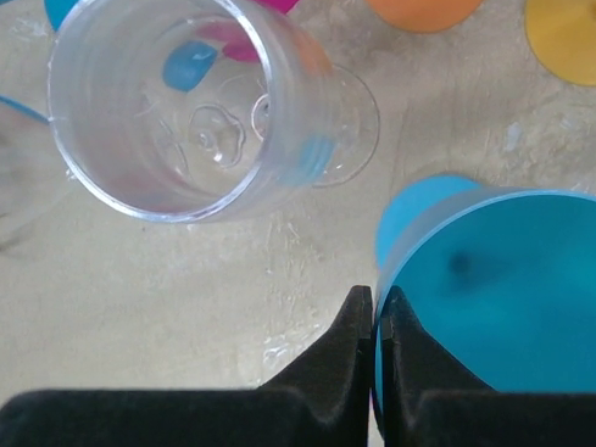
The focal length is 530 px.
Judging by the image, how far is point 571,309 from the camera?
5.93 inches

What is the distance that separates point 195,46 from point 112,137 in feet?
0.152

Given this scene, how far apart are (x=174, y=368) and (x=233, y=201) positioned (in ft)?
0.795

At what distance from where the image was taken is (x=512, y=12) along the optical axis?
269mm

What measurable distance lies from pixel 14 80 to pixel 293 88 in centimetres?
27.3

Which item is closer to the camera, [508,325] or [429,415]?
[429,415]

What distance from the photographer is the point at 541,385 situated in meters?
0.151

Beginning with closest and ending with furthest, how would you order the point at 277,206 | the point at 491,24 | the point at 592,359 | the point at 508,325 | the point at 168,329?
the point at 592,359, the point at 508,325, the point at 491,24, the point at 277,206, the point at 168,329

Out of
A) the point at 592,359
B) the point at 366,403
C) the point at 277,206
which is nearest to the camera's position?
the point at 366,403

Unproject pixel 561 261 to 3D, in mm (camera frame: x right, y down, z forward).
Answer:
(79, 11, 149)

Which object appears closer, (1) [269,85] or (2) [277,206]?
(1) [269,85]

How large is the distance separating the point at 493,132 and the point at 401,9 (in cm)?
8.2

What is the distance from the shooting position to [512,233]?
154 millimetres

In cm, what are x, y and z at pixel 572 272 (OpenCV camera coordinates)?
(8.2, 1.5, 14.8)

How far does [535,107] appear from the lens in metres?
0.272

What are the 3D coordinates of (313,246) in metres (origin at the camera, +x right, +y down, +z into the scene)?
(0.010, 0.014, 0.312)

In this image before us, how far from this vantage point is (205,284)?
332 mm

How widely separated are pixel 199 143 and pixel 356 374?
0.833 ft

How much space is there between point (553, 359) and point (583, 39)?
0.189m

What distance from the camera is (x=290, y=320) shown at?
32.2 cm

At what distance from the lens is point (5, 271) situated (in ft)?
1.195

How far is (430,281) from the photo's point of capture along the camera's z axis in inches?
6.57

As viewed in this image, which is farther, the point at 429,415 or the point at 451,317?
the point at 451,317
